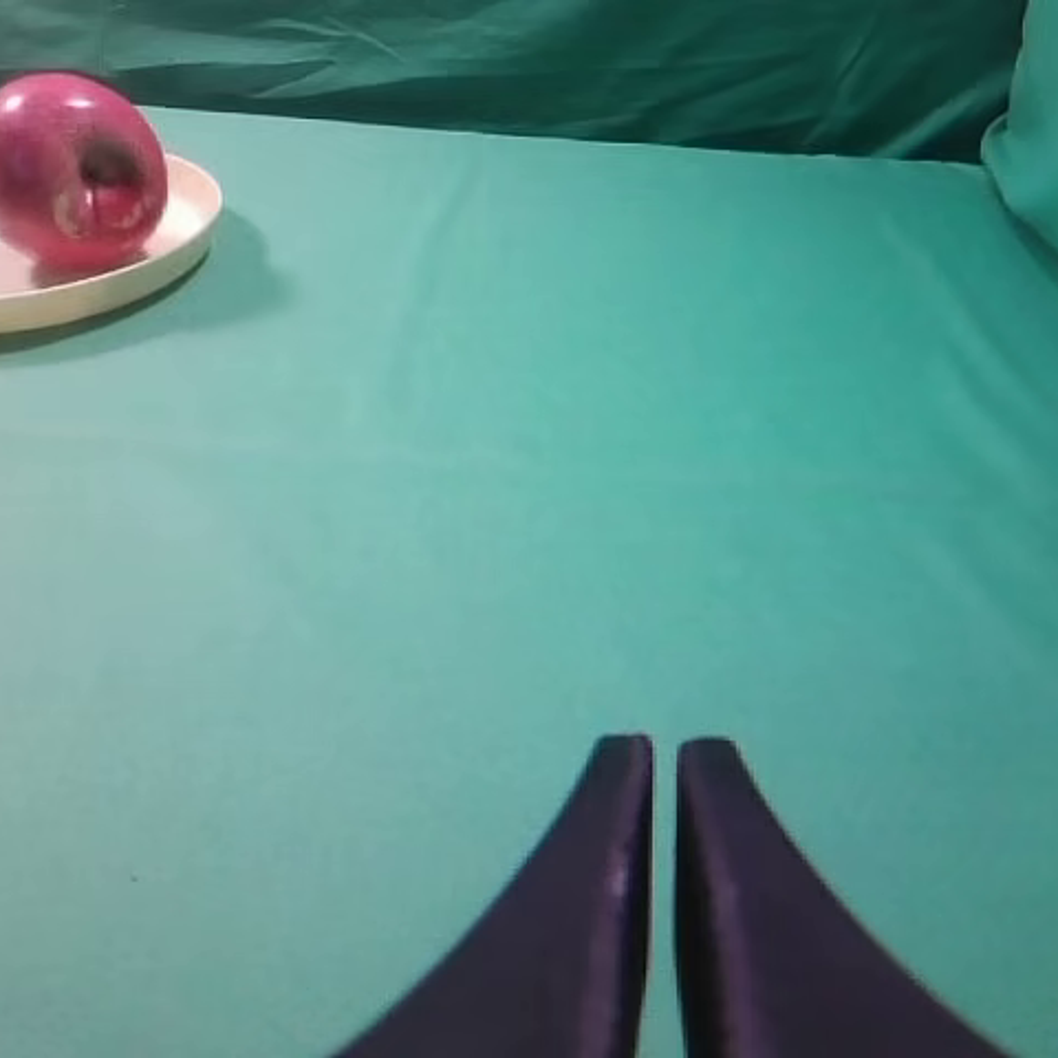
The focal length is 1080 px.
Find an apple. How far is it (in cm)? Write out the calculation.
Position in the image: (65, 159)
Edge pixels: (19, 247), (113, 90)
Apparent size = √((113 − 19)² + (247 − 90)²) = 183 px
Actual size ≈ 7.6 cm
Distance = focal length × actual size ÷ apparent size = 1080 × 7.6 ÷ 183 = 44.9 cm
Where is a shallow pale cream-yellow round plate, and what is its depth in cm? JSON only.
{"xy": [5, 296], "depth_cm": 43.6}
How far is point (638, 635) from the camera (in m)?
0.334
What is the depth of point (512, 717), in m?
0.306
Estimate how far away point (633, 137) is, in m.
0.716
